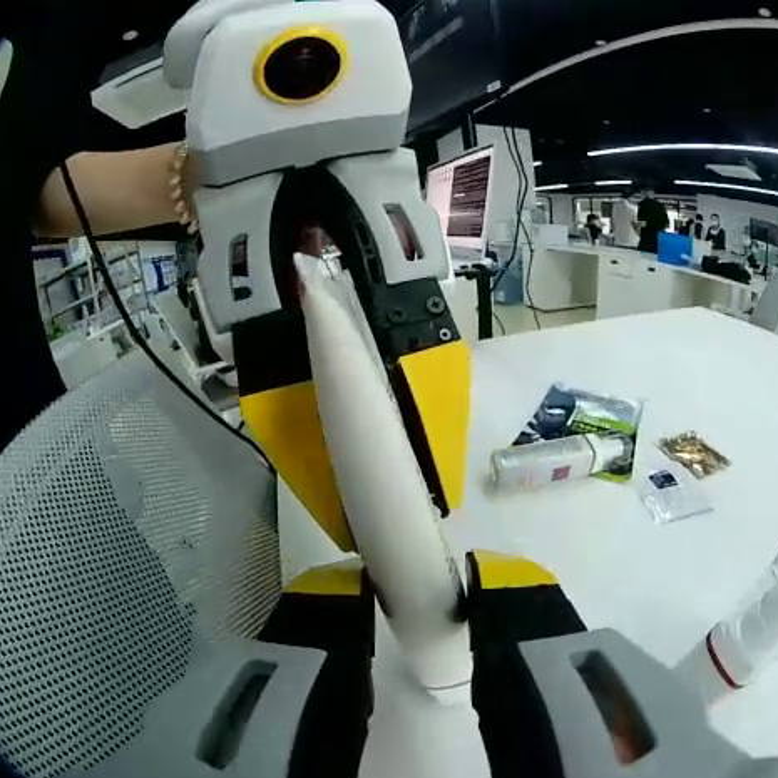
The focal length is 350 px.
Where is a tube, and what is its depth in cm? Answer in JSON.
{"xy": [377, 486], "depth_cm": 7.9}
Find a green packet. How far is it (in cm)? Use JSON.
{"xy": [586, 419], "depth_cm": 34.8}
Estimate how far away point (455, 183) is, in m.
0.678
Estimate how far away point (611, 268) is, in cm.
248.2
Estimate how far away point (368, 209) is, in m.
0.106
